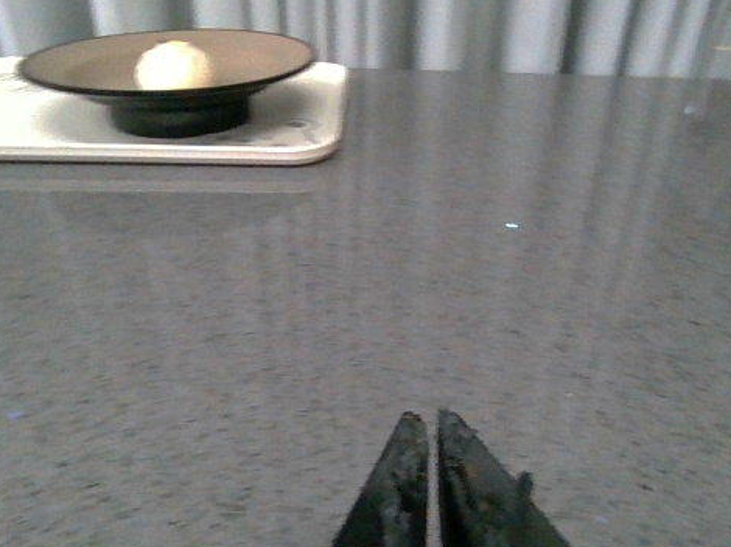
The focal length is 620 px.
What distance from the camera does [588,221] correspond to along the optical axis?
35.9 centimetres

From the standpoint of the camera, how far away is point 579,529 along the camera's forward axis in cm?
17.5

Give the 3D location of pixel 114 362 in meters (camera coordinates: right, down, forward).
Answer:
(-0.097, 0.035, 0.238)

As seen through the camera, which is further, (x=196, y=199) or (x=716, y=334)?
(x=196, y=199)

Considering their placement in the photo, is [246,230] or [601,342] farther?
[246,230]

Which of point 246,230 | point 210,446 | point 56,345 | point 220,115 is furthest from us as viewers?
point 220,115

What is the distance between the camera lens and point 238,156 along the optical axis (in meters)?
0.414

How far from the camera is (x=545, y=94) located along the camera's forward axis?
24.95 inches

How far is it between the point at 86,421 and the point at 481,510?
0.579ft

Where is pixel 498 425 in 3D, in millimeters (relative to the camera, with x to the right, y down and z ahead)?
(46, 52, 212)

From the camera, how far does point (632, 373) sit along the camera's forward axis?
9.38 inches

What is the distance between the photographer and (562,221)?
14.10 inches

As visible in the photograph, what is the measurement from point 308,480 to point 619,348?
0.463 feet

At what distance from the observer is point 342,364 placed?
0.239m

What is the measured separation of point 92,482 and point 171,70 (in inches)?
12.68

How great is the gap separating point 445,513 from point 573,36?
0.723 metres

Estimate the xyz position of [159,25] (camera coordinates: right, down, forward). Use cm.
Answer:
(-23.0, -27.7, 69.5)

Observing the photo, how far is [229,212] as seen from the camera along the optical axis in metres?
0.359

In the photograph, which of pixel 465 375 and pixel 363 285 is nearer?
pixel 465 375

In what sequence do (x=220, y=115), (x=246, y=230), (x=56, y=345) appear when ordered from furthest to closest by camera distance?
1. (x=220, y=115)
2. (x=246, y=230)
3. (x=56, y=345)

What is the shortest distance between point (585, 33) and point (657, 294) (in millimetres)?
497

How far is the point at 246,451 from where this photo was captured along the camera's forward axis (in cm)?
19.9

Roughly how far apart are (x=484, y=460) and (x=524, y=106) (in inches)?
21.88
